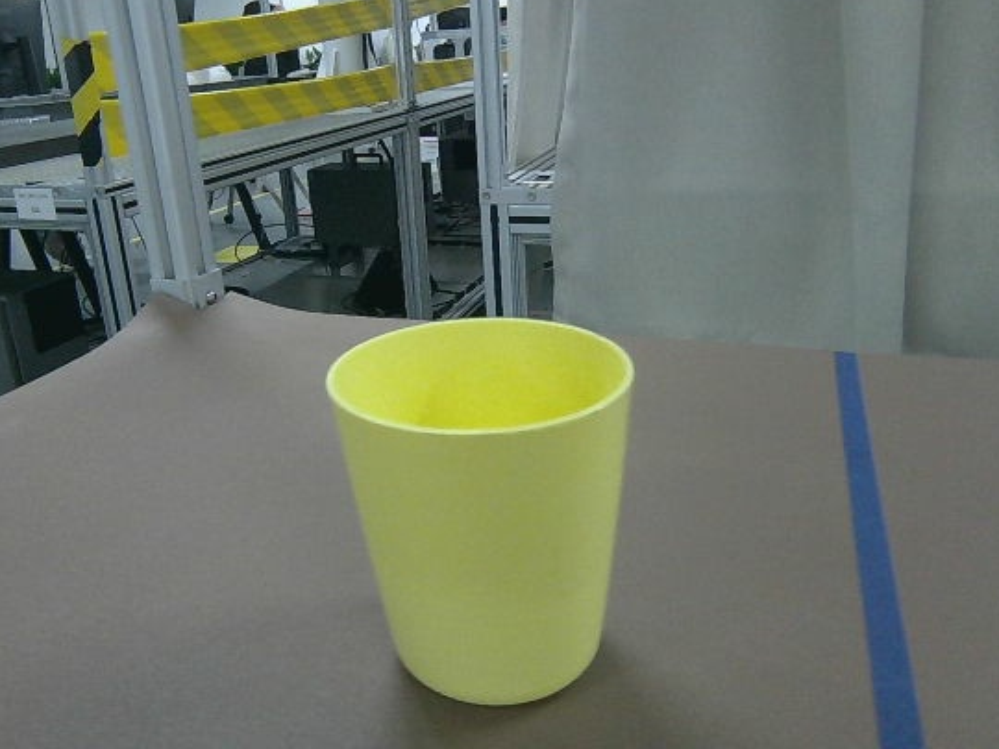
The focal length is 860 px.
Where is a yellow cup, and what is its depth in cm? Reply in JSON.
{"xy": [502, 466], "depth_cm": 18.3}
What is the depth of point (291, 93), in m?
1.83
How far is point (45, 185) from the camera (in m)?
1.34
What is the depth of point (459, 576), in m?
0.20
